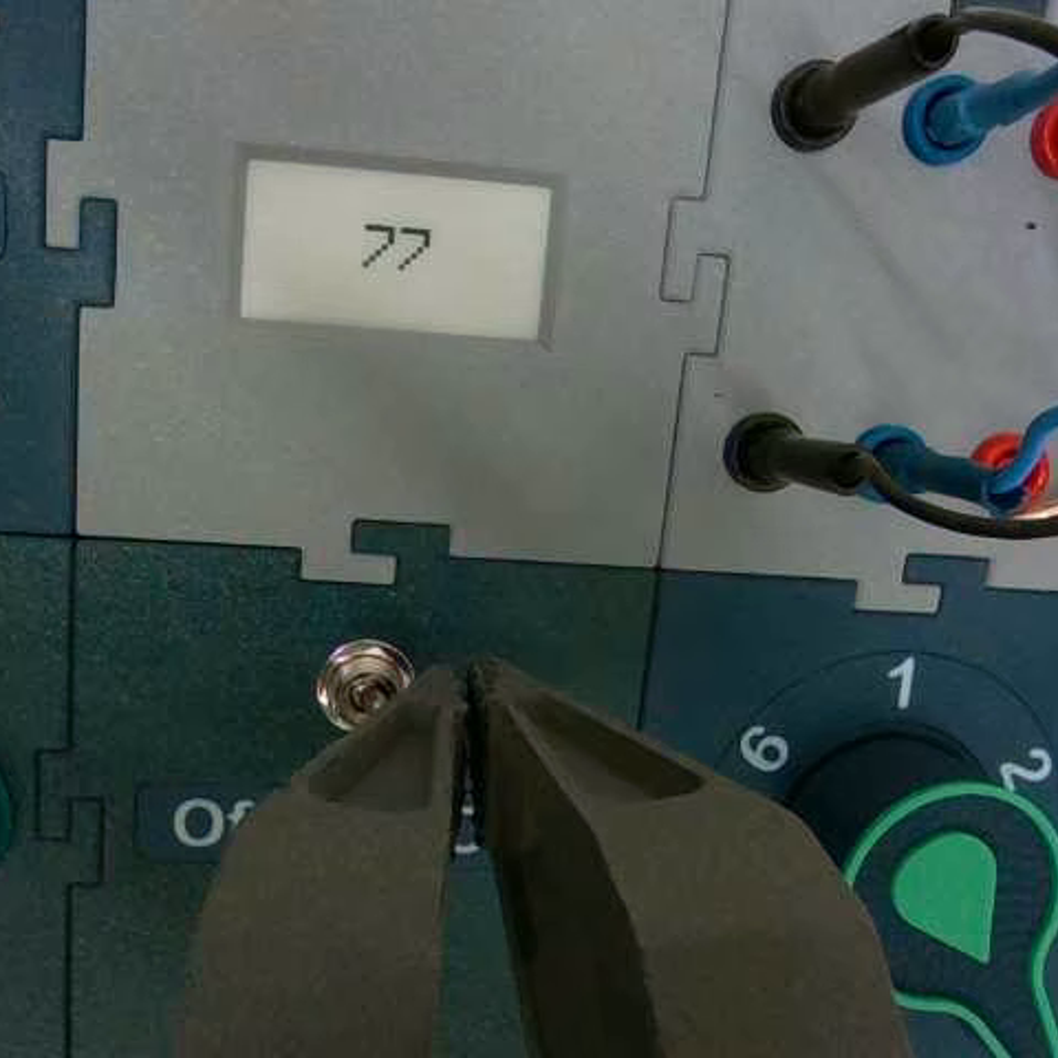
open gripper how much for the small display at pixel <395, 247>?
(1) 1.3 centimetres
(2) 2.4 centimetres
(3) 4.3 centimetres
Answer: 2
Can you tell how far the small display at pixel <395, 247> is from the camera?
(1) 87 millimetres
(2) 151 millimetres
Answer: 2
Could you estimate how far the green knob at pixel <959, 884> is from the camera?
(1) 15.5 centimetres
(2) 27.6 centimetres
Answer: 1
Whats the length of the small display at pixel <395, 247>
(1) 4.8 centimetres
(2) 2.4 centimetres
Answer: 1
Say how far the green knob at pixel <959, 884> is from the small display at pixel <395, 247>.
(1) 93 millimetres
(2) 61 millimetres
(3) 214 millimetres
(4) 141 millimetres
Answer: 4
